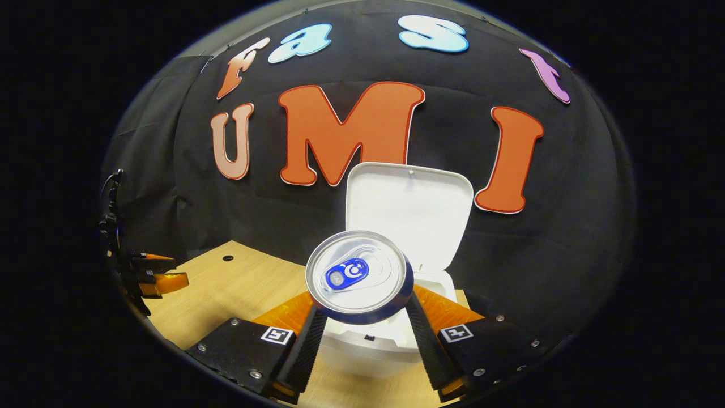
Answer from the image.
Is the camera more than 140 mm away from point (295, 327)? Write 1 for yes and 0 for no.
0
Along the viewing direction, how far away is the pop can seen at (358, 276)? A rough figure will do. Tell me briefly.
I'd estimate 93 mm.
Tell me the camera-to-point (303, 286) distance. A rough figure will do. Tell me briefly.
497 mm from the camera.
